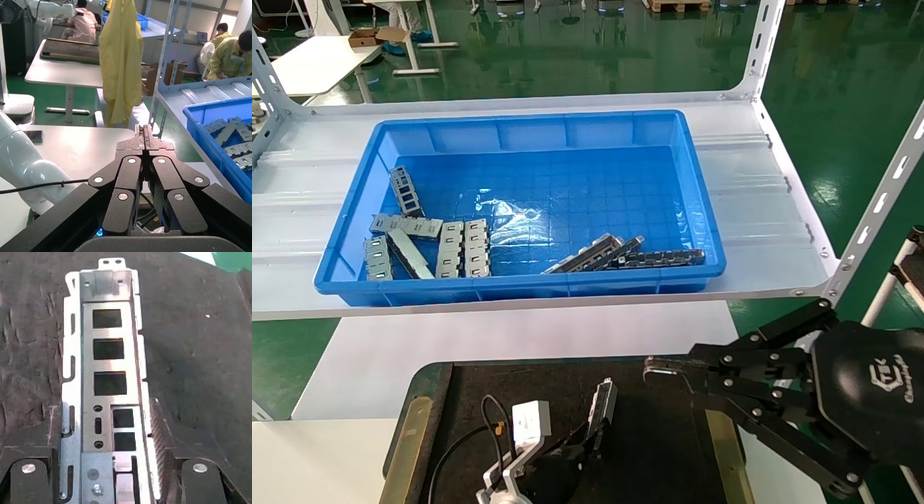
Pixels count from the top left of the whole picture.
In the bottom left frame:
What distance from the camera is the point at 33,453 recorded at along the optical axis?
12.4 cm

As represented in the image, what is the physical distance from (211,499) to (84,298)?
119mm

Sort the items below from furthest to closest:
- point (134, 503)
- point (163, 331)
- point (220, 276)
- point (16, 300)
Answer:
1. point (220, 276)
2. point (163, 331)
3. point (16, 300)
4. point (134, 503)

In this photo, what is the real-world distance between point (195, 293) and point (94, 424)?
0.167m

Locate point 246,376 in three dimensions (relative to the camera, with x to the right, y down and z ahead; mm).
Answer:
(76, 0, 284)

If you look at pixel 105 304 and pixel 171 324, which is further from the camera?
pixel 171 324

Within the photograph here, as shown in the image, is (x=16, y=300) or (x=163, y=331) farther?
(x=163, y=331)

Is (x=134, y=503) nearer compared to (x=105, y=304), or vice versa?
(x=134, y=503)

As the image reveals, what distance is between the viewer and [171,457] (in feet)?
0.422

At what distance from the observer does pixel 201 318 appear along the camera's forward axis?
11.41 inches

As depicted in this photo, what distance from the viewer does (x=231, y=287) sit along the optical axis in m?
0.334

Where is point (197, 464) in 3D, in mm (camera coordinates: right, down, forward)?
(20, 25, 123)

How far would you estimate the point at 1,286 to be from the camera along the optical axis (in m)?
0.197

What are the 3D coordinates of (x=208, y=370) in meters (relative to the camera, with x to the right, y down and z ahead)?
(0.048, -0.004, 0.264)

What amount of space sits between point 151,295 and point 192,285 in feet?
0.156

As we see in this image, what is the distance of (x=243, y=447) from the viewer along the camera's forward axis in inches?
9.67

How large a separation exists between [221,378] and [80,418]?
0.132m

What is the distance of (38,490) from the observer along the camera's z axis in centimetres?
10.5

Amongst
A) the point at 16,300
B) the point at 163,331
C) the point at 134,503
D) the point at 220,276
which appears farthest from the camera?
the point at 220,276

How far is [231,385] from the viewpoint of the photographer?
26.9cm

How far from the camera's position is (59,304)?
216 mm

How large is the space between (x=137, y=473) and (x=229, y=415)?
0.116 m

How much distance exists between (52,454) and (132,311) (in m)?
0.088
